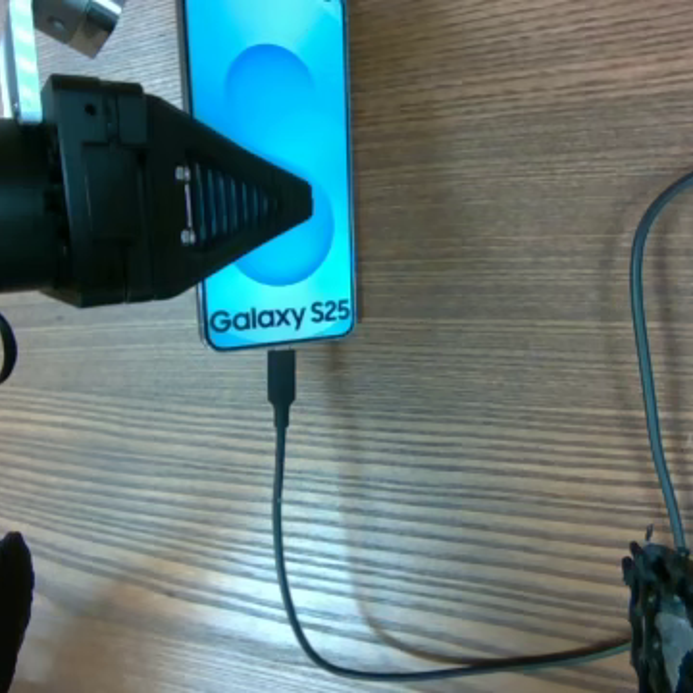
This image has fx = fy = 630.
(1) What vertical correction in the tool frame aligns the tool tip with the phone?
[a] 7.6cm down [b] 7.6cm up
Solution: b
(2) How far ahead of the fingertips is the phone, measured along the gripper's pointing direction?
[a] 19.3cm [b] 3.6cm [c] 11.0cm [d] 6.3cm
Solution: a
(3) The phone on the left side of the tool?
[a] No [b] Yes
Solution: b
